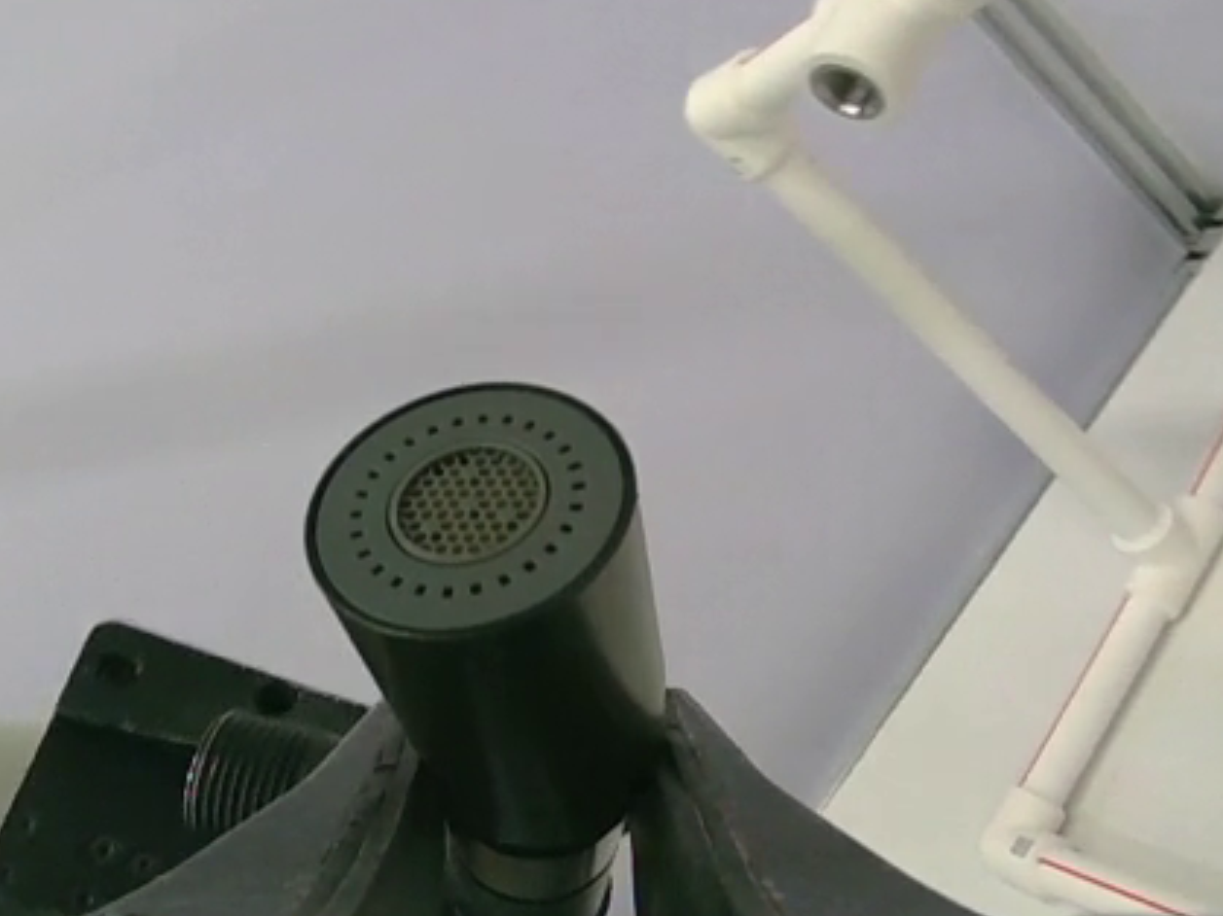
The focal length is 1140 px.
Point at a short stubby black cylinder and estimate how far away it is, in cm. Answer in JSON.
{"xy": [474, 526], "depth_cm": 9.7}
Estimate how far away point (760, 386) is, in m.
0.791
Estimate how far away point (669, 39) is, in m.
0.735
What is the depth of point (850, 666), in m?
0.845
